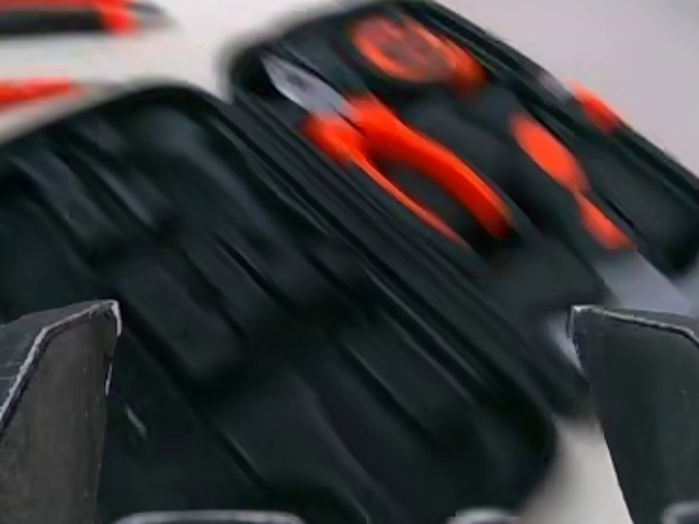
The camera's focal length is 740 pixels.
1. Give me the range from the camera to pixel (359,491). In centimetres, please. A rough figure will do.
23 cm.
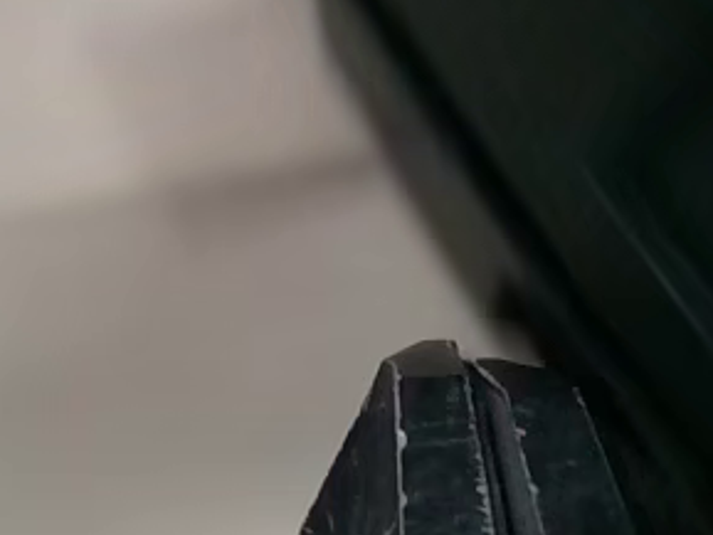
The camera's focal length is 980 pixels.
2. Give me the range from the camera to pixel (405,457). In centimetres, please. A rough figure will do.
7 cm.
